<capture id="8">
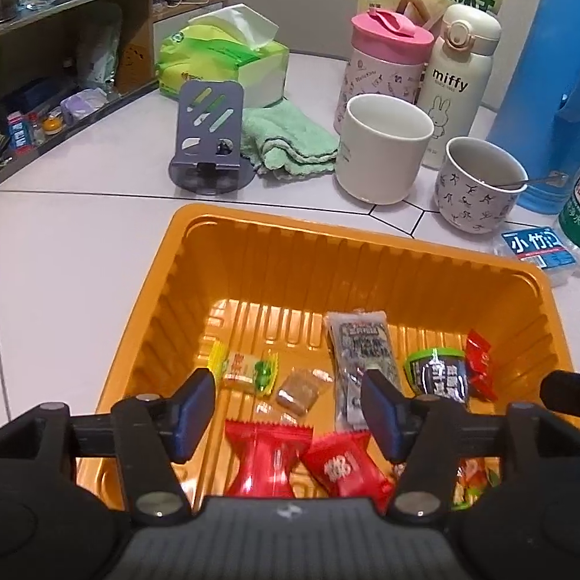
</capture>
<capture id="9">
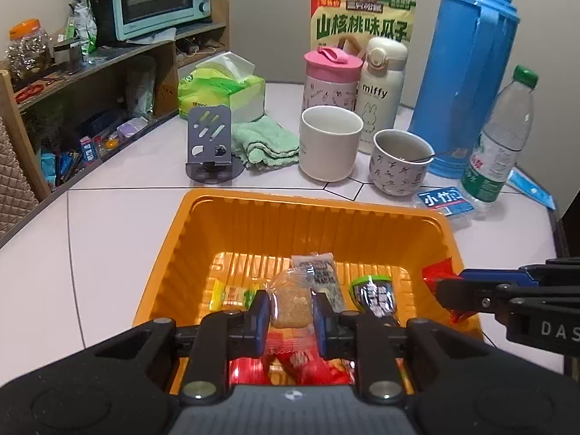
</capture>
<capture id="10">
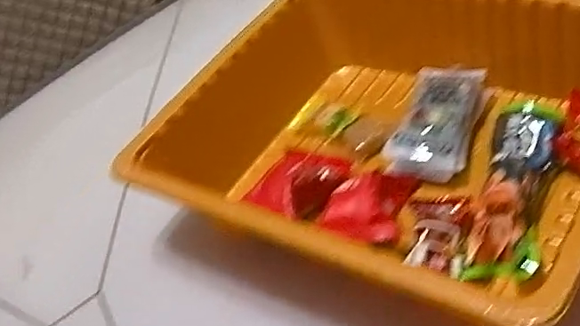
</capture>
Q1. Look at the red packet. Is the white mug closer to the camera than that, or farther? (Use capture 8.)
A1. farther

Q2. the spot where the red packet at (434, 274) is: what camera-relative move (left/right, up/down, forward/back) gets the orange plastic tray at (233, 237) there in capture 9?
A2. 15.6 cm to the right, then 1.8 cm down, then 14.1 cm back

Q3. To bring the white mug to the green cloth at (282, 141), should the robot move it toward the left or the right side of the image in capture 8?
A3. left

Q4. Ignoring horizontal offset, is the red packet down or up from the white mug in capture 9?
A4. down

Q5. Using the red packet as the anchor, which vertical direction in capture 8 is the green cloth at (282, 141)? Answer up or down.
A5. up

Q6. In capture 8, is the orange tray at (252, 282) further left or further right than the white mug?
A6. left

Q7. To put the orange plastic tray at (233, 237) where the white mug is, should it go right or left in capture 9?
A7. right

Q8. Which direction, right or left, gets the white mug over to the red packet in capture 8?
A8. left

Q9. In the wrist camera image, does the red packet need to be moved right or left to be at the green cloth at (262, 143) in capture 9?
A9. left

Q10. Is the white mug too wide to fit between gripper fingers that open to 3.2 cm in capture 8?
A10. yes

